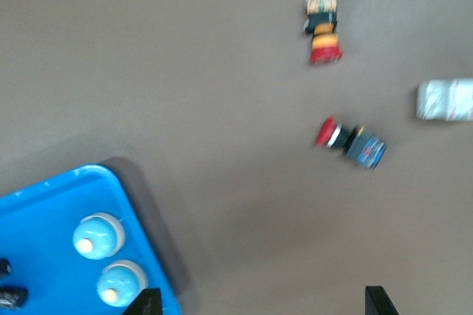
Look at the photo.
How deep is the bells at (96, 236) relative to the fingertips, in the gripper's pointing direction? 0.290 m
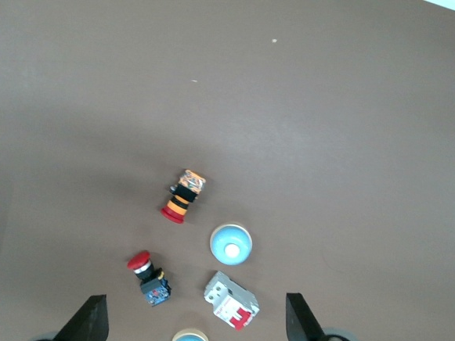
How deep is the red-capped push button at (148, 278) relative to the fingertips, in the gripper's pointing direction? 0.287 m
